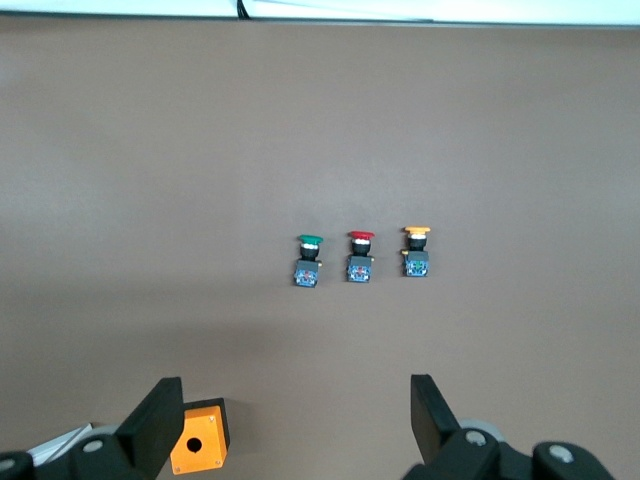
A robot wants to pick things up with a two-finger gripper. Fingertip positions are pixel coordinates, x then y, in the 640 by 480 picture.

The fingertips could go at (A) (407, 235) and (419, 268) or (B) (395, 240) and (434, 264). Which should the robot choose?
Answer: B

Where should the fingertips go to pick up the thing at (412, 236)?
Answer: [[395, 250], [430, 252]]

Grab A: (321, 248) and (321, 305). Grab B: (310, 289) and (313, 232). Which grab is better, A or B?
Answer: B

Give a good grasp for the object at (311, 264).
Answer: [[291, 257], [325, 263]]

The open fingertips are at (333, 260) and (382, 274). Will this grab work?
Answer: Yes

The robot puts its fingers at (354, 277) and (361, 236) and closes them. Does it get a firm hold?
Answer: No

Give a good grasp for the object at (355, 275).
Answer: [[342, 254], [376, 258]]

